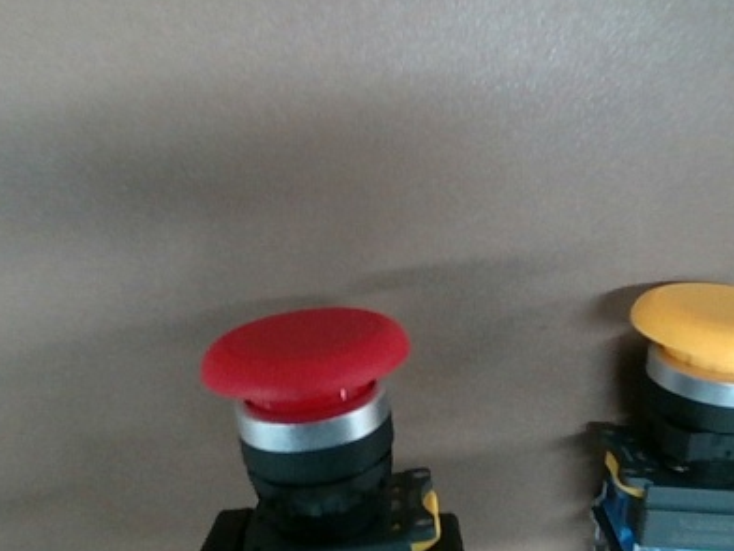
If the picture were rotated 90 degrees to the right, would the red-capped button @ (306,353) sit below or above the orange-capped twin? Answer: above
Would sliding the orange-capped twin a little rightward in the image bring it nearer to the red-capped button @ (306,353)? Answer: no
